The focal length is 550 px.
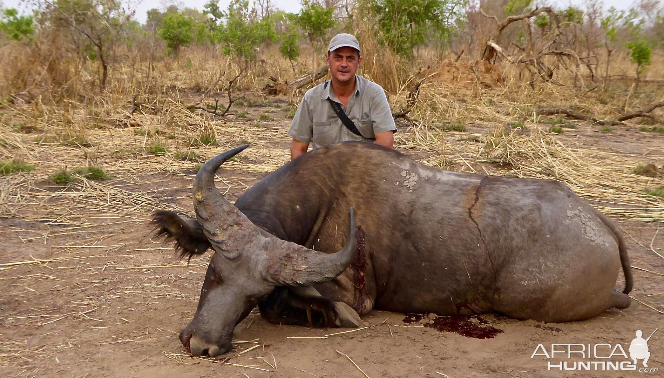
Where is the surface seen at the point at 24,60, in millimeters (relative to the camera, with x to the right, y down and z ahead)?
(-5713, -2377, 10234)

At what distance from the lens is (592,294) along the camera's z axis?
3.49 meters

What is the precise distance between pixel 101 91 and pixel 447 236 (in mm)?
8802

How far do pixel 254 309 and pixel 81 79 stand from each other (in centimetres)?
836

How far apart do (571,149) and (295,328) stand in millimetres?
6234

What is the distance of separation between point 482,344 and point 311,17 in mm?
12505

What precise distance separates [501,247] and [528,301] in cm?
38

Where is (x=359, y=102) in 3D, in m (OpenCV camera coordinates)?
(0.27, -0.83, 5.27)

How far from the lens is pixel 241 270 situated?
9.93ft

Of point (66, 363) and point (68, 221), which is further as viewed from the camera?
point (68, 221)

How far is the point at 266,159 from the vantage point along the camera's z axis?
791 centimetres

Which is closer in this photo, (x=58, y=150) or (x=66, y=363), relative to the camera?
(x=66, y=363)

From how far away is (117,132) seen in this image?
29.2ft

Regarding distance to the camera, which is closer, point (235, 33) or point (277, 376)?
point (277, 376)

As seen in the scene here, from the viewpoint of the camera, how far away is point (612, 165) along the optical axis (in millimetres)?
7617

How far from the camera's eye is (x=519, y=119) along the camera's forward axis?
10.8 m

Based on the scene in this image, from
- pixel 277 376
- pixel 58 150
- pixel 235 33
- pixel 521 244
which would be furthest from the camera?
pixel 235 33

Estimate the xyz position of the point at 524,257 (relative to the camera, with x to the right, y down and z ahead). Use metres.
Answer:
(1.22, 0.43, 3.51)

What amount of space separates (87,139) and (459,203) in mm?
6549

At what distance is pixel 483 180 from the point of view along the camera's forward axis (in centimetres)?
384

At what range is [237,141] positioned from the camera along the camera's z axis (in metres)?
8.94

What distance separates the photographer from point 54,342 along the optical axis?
3.36m

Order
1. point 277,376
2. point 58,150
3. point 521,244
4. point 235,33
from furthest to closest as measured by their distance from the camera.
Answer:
point 235,33 → point 58,150 → point 521,244 → point 277,376
